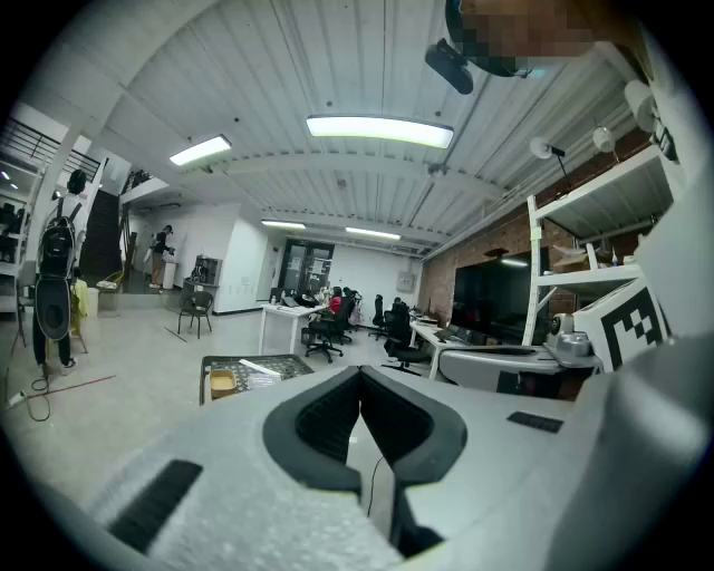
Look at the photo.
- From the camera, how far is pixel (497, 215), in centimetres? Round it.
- About 174 centimetres.
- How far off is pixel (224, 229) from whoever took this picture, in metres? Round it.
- 3.31 metres or so.
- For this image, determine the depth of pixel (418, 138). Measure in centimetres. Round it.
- 106 centimetres.
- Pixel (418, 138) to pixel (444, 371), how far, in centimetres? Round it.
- Estimated: 161 centimetres.
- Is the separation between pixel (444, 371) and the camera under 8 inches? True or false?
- true
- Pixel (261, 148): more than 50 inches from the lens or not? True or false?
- true
